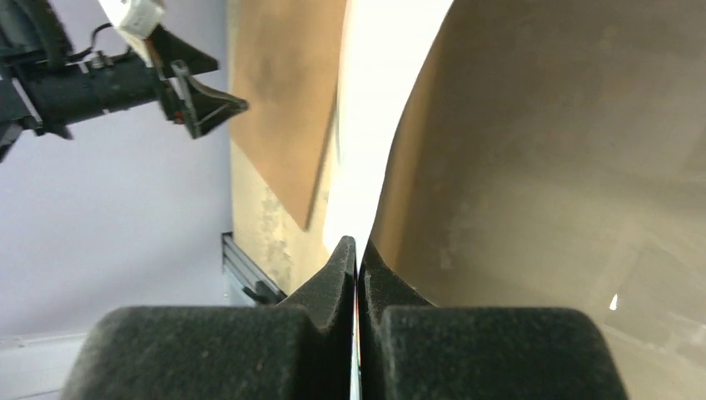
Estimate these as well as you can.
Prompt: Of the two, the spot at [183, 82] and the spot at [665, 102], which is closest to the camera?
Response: the spot at [665, 102]

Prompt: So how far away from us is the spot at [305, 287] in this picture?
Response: 0.092 meters

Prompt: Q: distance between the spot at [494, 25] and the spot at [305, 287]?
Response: 0.219 meters

